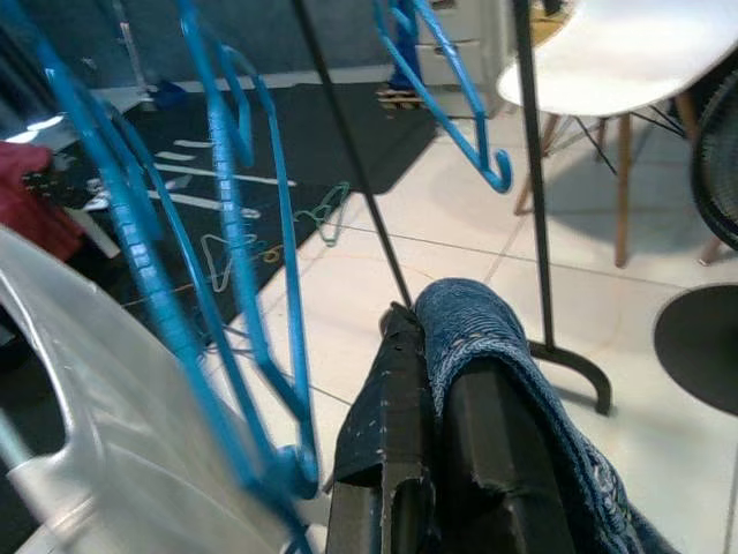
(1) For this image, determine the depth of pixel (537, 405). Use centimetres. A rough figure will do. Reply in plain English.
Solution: Pixel (537, 405) lies at roughly 7 cm from the camera.
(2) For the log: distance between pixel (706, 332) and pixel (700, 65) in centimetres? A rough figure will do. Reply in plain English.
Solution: Between pixel (706, 332) and pixel (700, 65), the distance is 48 cm.
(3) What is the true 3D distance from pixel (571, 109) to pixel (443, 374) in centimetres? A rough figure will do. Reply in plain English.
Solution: Pixel (571, 109) and pixel (443, 374) sit about 97 cm from each other.
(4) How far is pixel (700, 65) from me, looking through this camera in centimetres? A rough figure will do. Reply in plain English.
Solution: The depth of pixel (700, 65) is 82 cm.
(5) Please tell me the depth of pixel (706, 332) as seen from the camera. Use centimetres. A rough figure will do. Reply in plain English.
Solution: Pixel (706, 332) appears at a camera distance of 87 cm.
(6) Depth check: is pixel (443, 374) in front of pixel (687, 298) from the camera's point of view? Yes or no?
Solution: yes
